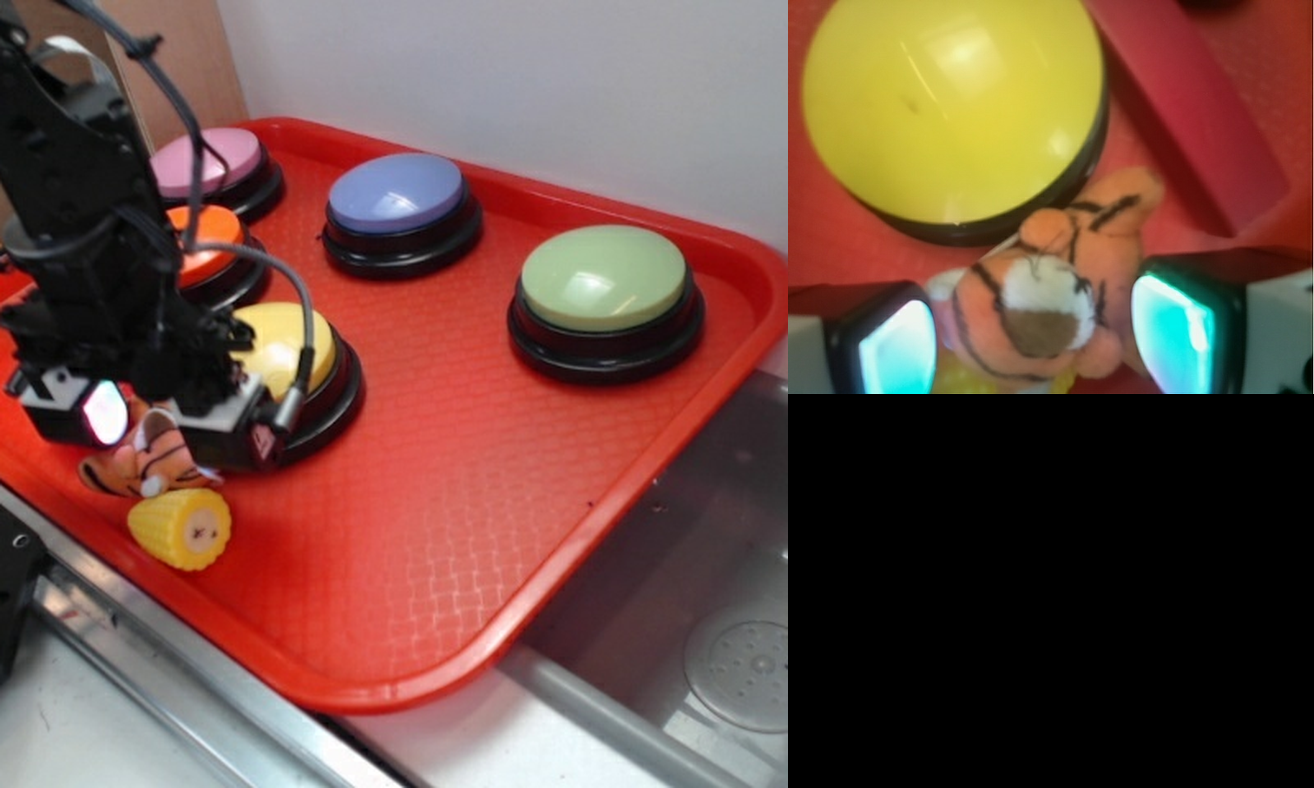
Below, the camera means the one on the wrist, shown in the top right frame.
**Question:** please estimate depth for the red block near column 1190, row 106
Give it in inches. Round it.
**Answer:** approx. 3 inches

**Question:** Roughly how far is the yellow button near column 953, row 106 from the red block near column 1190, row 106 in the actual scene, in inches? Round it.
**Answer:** approx. 3 inches

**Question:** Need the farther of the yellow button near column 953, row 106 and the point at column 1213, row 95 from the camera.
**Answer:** the point at column 1213, row 95

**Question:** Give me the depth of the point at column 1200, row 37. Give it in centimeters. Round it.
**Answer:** approx. 8 centimeters

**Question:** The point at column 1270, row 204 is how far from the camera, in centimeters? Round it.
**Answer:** approx. 8 centimeters

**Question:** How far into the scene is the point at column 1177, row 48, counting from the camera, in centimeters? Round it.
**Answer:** approx. 8 centimeters

